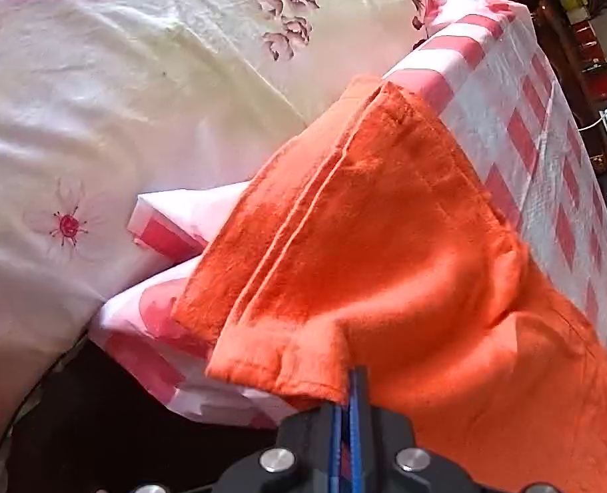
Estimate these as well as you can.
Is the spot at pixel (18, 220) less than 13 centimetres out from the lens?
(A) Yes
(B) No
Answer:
B
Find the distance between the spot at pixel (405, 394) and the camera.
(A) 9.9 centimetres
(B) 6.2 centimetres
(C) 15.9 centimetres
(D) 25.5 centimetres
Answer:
C
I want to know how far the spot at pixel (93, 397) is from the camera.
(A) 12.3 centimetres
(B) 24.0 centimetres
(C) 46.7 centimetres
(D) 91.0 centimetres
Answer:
B
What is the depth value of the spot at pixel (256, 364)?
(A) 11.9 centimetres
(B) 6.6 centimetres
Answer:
A
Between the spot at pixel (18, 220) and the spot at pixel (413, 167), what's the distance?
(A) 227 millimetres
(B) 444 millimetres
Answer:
A
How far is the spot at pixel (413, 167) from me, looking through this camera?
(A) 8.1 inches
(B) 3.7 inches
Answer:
A
